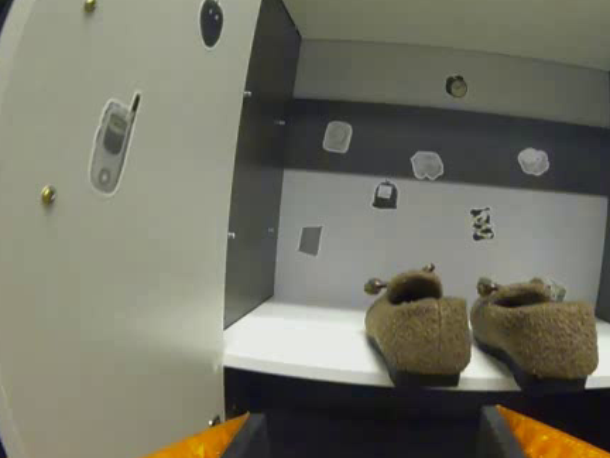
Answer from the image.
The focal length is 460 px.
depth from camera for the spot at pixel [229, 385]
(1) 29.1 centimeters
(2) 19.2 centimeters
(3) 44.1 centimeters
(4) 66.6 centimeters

(3)

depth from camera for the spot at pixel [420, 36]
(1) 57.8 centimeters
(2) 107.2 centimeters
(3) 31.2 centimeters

(1)

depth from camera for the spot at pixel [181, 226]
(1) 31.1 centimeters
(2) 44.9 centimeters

(1)

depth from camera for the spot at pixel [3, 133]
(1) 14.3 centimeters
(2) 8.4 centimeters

(1)

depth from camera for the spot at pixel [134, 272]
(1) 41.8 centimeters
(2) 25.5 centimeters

(2)

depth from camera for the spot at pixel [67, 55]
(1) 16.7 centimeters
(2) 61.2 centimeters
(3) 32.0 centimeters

(1)

